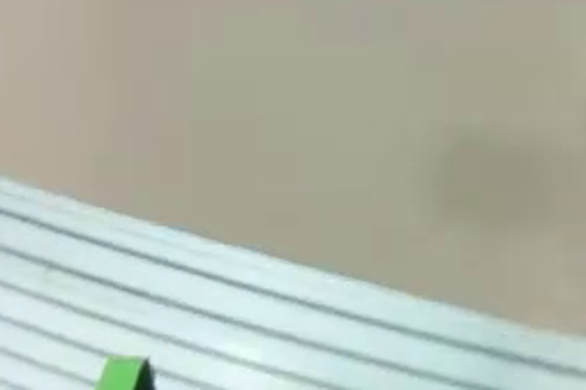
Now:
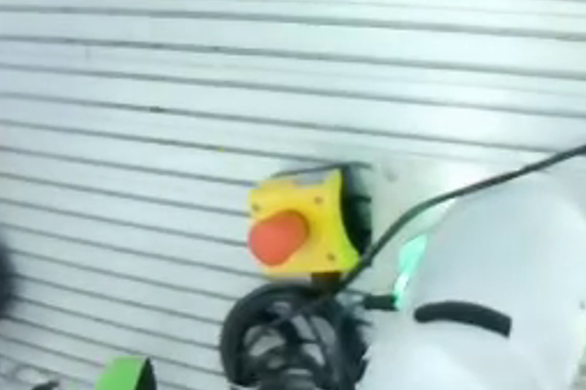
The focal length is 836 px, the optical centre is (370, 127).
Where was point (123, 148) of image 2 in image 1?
[70, 387]
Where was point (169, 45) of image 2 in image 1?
[155, 297]
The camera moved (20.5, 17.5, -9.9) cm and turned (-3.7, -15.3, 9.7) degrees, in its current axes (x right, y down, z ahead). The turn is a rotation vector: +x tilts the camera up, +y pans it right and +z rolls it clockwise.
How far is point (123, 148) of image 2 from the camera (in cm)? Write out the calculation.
Same point in image 1: (70, 387)
Lens distortion: too large to triangulate
Depth by eye ≈ 78.6 cm
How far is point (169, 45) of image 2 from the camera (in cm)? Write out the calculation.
Same point in image 1: (155, 297)
Lens distortion: too large to triangulate
Depth by eye ≈ 73.5 cm
